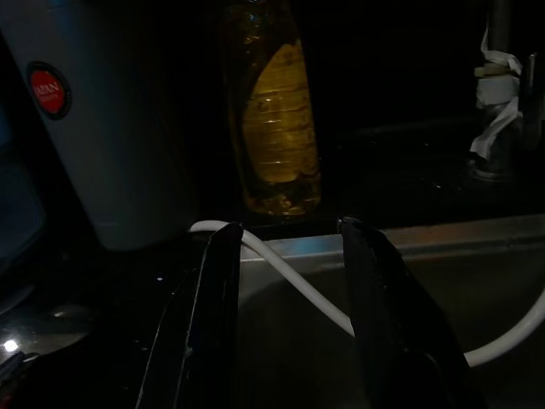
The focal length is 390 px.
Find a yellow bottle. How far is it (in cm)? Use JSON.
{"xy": [270, 107], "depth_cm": 36.1}
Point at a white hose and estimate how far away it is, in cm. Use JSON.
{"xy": [538, 313], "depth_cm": 30.0}
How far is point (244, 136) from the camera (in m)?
0.377
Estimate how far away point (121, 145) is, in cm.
32.4
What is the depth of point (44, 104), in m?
0.313
